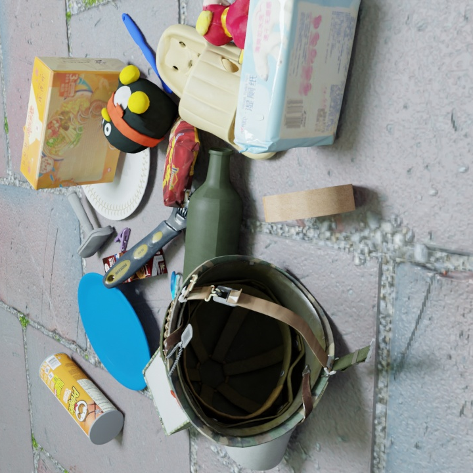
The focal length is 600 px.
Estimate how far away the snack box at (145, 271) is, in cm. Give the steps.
Edge pixels: (105, 272), (164, 257)
True span parallel to the image plane: about 10.2 cm
Apparent span = sqrt((164 - 105)^2 + (272 - 257)^2) = 61 px
Distance from the camera = focal length * true span / apparent span = 600 * 10.2 / 61 = 100.3 cm
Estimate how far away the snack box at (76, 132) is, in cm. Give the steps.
Edge pixels: (67, 57), (67, 187)
True span parallel to the image plane: about 20.3 cm
Apparent span = 187 - 57 = 130 px
Distance from the camera = focal length * true span / apparent span = 600 * 20.3 / 130 = 93.7 cm
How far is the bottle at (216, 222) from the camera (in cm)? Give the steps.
Edge pixels: (227, 149), (183, 279)
True span parallel to the image plane: about 18.0 cm
Apparent span = sqrt((227 - 183)^2 + (279 - 149)^2) = 137 px
Distance from the camera = focal length * true span / apparent span = 600 * 18.0 / 137 = 78.8 cm
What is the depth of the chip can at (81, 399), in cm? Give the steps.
Edge pixels: (48, 356), (114, 438)
True span parallel to the image plane: about 21.0 cm
Apparent span = sqrt((114 - 48)^2 + (438 - 356)^2) = 105 px
Distance from the camera = focal length * true span / apparent span = 600 * 21.0 / 105 = 120.0 cm
